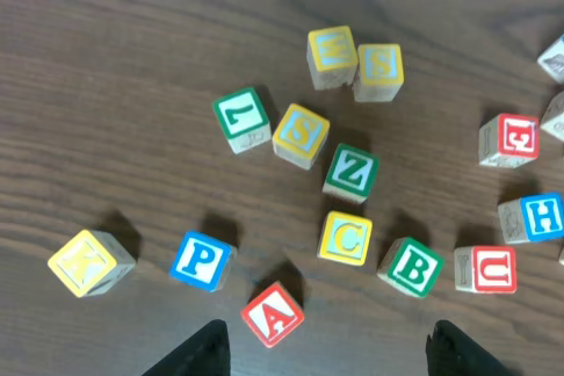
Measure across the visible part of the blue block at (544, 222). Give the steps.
Physical span ≈ 3.1 cm
Edge pixels: (540, 195), (548, 240)
Span in pixels = √((548 - 540)² + (240 - 195)²) = 46 px
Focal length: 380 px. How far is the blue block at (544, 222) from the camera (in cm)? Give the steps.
Distance from the camera = focal length × physical span / span in pixels = 380 × 3.1 / 46 = 25.6 cm
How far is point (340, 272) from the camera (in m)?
0.270
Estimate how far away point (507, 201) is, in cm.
28.8
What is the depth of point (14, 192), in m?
0.259
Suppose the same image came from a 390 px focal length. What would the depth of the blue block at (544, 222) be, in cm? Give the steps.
Distance from the camera = focal length × physical span / span in pixels = 390 × 3.1 / 46 = 26.3 cm
